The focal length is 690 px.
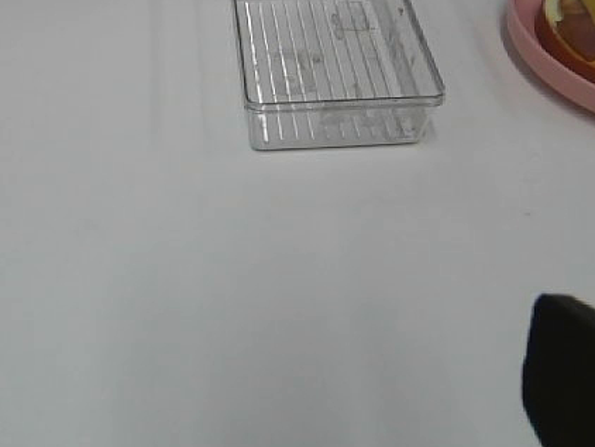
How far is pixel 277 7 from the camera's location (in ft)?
1.900

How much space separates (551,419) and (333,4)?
515mm

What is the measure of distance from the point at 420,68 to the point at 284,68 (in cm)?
10.5

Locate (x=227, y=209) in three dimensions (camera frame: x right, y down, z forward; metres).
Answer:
(-0.045, -0.009, 0.449)

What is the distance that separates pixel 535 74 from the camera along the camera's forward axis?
21.70 inches

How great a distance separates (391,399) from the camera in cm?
38.2

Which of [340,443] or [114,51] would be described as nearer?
[340,443]

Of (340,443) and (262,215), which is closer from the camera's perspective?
(340,443)

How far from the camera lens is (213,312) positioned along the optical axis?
1.325 ft

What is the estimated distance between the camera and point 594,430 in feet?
0.355

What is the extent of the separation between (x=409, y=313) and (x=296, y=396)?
84mm

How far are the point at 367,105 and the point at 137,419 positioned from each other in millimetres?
237

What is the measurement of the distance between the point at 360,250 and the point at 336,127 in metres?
0.092

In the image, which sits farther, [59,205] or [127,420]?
[59,205]

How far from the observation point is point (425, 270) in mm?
434

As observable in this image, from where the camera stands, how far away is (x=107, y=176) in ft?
1.496

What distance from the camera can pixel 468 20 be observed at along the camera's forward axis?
1.923 feet

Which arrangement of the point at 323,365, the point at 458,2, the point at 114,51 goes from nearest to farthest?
the point at 323,365, the point at 114,51, the point at 458,2

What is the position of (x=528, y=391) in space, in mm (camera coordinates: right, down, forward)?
(39, 29, 127)

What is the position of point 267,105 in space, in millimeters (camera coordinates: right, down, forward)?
(-20, -77, 449)

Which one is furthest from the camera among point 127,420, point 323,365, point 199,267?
point 199,267

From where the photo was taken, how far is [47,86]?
501 mm

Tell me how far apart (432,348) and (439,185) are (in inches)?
4.81
